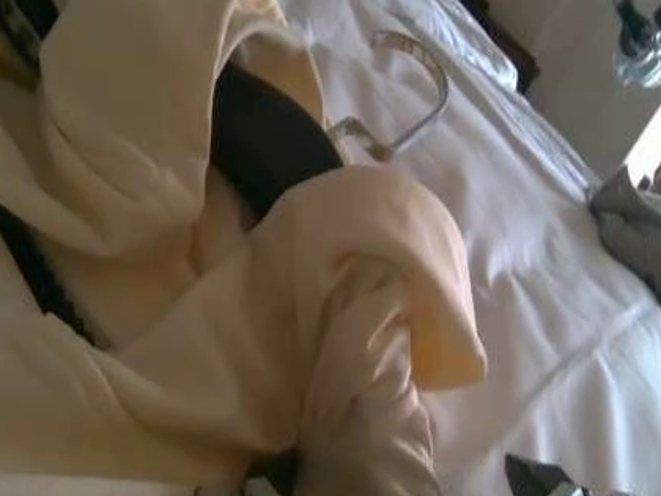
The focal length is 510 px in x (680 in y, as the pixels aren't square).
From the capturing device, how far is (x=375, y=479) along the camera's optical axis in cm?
16.9

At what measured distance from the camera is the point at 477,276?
0.369 meters

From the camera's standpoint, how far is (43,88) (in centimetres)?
20.1

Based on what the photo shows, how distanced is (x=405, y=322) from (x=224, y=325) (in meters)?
0.070

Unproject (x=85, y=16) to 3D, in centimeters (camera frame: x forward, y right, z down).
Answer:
(20.9, -9.4, -6.6)

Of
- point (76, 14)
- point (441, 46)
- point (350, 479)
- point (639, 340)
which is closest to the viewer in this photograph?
point (350, 479)

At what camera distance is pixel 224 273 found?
0.670 ft

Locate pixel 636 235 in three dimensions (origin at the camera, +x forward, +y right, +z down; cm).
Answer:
(76.1, 47.4, -1.5)

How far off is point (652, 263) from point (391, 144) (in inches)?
19.98

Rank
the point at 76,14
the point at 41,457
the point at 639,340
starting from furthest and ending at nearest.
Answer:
the point at 639,340, the point at 76,14, the point at 41,457

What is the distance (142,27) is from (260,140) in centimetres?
5.5

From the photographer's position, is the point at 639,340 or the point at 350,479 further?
the point at 639,340

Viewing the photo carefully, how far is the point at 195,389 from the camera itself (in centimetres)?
17.9

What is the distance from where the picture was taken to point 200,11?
219 millimetres

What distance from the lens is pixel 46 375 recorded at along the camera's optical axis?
154 millimetres

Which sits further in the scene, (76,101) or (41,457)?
(76,101)

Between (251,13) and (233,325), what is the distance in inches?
4.57

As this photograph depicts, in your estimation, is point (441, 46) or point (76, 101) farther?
point (441, 46)

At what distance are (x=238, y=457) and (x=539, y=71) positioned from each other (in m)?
3.264

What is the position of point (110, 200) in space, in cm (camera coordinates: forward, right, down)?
(19.1, -7.9, -1.2)

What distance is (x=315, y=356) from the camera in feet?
0.633

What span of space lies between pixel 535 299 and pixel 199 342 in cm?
29.2

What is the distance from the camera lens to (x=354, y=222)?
0.198m
